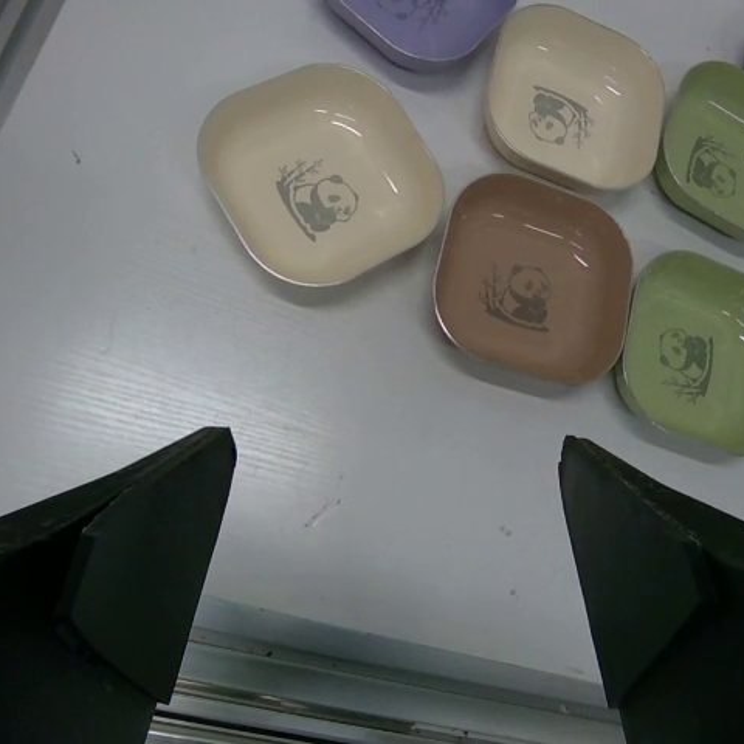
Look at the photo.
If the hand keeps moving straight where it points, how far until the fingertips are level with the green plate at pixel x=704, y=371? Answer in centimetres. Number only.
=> 22.8
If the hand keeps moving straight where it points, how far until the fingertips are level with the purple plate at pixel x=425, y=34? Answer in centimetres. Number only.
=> 42.1
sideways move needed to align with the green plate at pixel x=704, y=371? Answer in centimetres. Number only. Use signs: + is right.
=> 23.1
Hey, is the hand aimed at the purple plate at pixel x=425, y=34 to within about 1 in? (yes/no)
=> no
